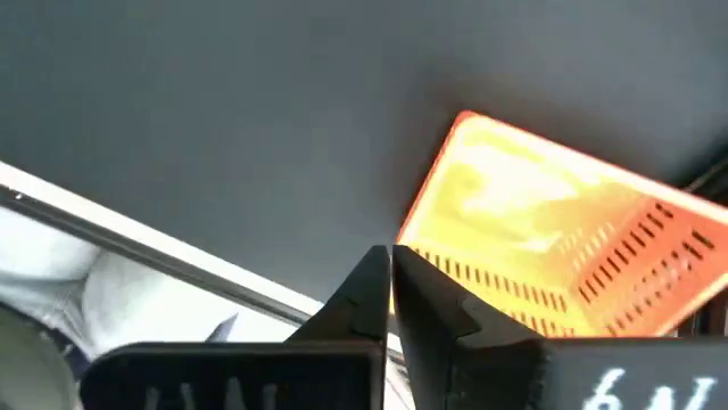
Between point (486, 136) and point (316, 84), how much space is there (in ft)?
0.312

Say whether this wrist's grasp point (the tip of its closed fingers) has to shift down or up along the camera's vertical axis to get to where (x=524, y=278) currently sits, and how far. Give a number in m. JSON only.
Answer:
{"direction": "down", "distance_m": 0.031}

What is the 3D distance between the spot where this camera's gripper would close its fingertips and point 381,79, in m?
0.118

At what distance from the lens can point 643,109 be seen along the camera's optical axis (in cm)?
18.4

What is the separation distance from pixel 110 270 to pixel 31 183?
0.276 ft

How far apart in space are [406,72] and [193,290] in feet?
0.768

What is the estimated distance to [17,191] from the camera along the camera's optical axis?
0.845 ft

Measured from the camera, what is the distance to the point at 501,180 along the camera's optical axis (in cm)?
21.2

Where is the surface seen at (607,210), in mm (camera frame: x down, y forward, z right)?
(4, 213, 142)

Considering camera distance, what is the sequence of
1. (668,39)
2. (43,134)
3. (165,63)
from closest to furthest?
(668,39) → (165,63) → (43,134)

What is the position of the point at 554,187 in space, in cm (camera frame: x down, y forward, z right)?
(-0.9, 21.0, 10.9)

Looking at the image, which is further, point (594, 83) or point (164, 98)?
point (164, 98)

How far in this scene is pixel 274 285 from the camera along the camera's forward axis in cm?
28.1

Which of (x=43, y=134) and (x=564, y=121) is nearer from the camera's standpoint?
(x=564, y=121)

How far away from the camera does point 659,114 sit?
0.184 meters

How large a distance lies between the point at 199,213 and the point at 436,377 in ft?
0.743

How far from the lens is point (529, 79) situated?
7.24 inches

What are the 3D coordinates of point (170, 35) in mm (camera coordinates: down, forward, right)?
(-89, 196, -103)

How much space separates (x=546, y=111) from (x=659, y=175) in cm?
7.5

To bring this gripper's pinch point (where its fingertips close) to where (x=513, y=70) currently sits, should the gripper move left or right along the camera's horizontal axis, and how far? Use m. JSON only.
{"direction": "right", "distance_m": 0.064}

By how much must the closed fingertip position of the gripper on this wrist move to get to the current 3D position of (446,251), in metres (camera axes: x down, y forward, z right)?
(0.012, 0.133, 0.044)

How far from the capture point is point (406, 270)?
0.290 ft

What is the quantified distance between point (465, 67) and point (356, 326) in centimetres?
16.0

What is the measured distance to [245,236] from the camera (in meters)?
0.261

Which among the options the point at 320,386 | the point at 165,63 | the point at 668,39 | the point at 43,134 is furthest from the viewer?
the point at 43,134

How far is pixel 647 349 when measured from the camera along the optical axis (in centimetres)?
3.6

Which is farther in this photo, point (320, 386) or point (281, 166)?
point (281, 166)
